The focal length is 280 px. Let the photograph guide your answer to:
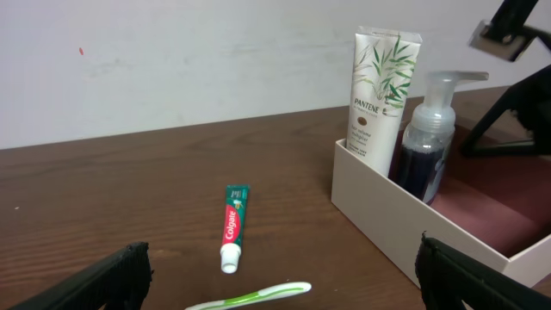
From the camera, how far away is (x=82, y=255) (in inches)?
12.32

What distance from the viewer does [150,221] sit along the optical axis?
35.5cm

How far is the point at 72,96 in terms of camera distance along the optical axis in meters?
0.52

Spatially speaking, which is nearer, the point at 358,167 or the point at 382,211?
the point at 382,211

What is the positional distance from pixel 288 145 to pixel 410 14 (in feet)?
1.27

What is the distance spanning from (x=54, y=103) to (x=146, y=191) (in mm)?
299

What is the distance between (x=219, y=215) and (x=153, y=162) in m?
0.20

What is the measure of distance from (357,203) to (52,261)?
346 millimetres

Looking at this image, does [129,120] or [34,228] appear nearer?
[34,228]

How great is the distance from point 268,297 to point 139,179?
11.54 inches

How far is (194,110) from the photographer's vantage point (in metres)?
0.59

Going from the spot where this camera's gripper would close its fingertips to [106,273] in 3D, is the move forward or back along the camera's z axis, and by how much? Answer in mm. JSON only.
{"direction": "back", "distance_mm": 23}

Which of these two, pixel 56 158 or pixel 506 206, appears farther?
pixel 56 158

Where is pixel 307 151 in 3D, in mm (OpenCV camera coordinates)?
(52, -8, 490)

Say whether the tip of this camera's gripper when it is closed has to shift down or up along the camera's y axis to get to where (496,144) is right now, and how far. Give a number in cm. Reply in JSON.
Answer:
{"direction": "up", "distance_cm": 4.5}

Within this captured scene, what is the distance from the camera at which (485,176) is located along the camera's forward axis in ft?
1.16

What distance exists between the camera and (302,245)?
1.023 ft

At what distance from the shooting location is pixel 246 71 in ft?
1.87

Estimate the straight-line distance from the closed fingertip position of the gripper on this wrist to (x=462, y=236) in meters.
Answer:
0.17

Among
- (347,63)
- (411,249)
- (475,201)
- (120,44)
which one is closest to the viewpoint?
(411,249)

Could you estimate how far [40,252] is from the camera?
1.042 ft

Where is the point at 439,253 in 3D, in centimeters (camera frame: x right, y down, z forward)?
(4.8, 2.9, 8.2)

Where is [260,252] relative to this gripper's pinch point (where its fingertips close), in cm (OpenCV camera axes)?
(-1.9, 7.3, 21.1)

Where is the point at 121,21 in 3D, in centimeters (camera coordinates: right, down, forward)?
(-27.2, -23.2, 48.1)

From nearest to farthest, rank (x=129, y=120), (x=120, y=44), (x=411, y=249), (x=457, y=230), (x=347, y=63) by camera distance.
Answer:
(x=457, y=230) < (x=411, y=249) < (x=120, y=44) < (x=129, y=120) < (x=347, y=63)

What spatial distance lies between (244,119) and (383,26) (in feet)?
1.17

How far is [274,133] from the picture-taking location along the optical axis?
1.811ft
